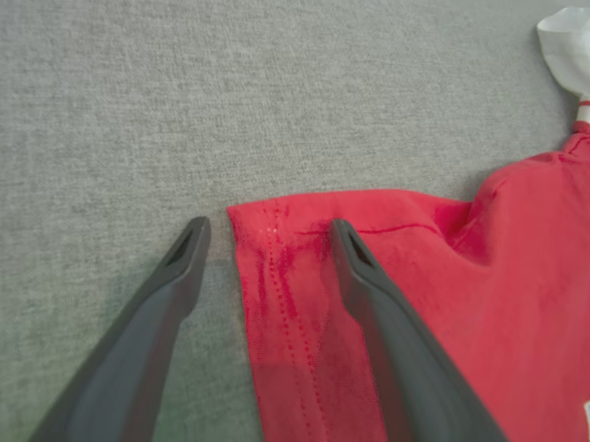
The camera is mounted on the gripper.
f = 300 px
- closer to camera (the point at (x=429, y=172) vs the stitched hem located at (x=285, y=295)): stitched hem located at (x=285, y=295)
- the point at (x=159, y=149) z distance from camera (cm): 9.3
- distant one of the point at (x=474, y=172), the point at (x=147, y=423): point at (x=474, y=172)
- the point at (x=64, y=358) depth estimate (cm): 7.1
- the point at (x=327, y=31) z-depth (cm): 14.1
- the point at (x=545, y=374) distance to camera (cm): 13.8
